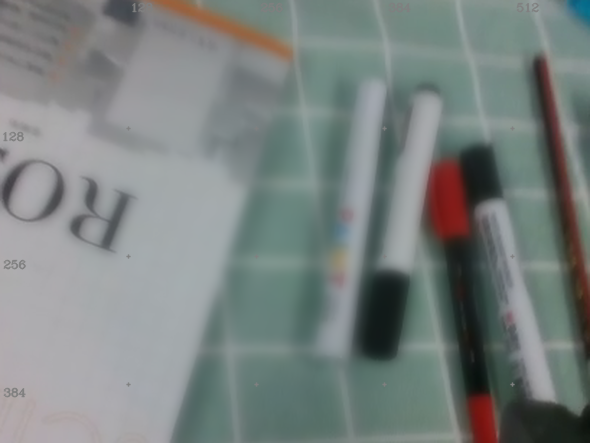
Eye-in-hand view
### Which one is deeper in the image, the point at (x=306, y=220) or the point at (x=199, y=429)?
the point at (x=306, y=220)

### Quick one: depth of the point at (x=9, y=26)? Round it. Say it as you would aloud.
thirty-seven centimetres

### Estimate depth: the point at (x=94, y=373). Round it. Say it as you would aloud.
thirty-one centimetres

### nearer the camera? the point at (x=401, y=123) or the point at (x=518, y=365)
the point at (x=518, y=365)

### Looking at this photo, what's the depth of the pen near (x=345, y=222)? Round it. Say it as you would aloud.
thirty-eight centimetres

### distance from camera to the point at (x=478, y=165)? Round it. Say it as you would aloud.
forty-one centimetres

